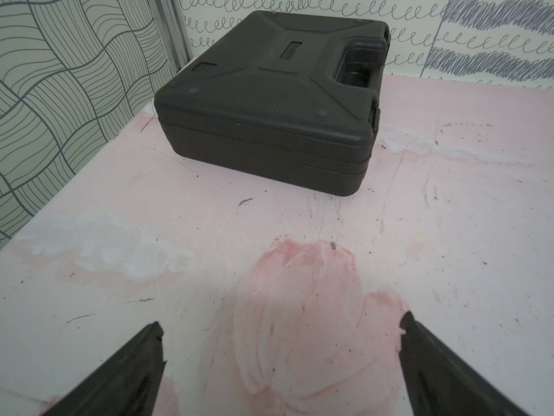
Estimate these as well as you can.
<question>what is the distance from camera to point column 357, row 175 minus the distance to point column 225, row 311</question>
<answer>2.6 cm, approximately.</answer>
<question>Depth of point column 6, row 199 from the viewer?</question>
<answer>It's roughly 23.5 cm from the lens.</answer>
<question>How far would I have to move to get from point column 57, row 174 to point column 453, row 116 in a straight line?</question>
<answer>Looks like 45.4 cm.</answer>
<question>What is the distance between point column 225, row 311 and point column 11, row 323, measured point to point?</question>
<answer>About 14.3 cm, straight-line.</answer>
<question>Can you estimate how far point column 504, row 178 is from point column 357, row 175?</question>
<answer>They're about 15.0 cm apart.</answer>
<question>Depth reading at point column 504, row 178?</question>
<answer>Looks like 22.2 cm.</answer>
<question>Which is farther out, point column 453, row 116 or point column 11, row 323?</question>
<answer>Point column 453, row 116 is more distant.</answer>
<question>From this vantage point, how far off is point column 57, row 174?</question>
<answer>Close to 27.6 cm.</answer>
